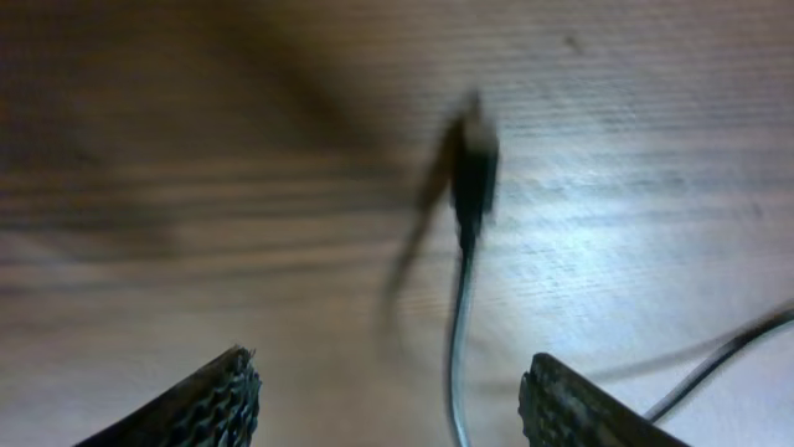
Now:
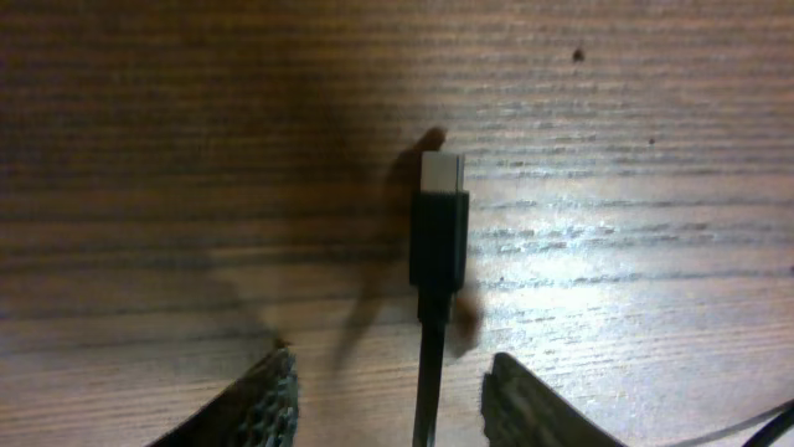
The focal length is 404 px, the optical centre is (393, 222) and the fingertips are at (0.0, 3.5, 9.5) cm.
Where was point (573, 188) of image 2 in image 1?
[567, 144]
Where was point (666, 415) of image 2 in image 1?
[651, 331]
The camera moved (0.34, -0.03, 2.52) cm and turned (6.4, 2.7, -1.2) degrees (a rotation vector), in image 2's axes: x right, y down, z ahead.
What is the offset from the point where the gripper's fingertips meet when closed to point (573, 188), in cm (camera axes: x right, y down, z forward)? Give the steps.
Same point in image 1: (567, 144)
Lens distortion: small
Without the rotation = (567, 144) rotated by (-6.4, -2.7, 1.2) degrees = (544, 194)
Parallax in x = 544 − 573 = -29 px
Pixels from centre = 544 − 393 = 151 px
Depth = (focal length × move right − pixels from centre × move ahead) / parallax = (404 × 0.34 − 151 × 2.52) / (-29) = (137.36 − 380.52) / (-29) = -243.16 / (-29) = 8.4 cm
Right of the camera = (x − centre x) × depth / focal length = (573 − 393) × 8.4 / 404 = 3.7 cm
Down from the camera = (y − centre y) × depth / focal length = (188 − 222) × 8.4 / 404 = -0.7 cm
From the fingertips = (right, down, depth) − fingertips = (3.7, -0.7, 8.4) − (0.0, 3.5, 9.5) = (3.7, -4.2, -1.1) cm
If I closed now, would that point be between the fingertips? no
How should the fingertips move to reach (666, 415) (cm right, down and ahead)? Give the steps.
Same point in image 1: (651, 331)
Lens distortion: small
Without the rotation = (651, 331) rotated by (-6.4, -2.7, 1.2) degrees = (631, 383)
Parallax in x = 631 − 666 = -35 px
Pixels from centre = 631 − 393 = 238 px
Depth = (focal length × move right − pixels from centre × move ahead) / parallax = (404 × 0.34 − 238 × 2.52) / (-35) = (137.36 − 599.76) / (-35) = -462.4 / (-35) = 13.2 cm
Right of the camera ≈ 9.1 cm
Down from the camera ≈ 6.4 cm
From the fingertips = (right, down, depth) − fingertips = (9.1, 6.4, 13.2) − (0.0, 3.5, 9.5) = (9.1, 2.9, 3.7) cm
If I closed now, would that point be between the fingertips? no
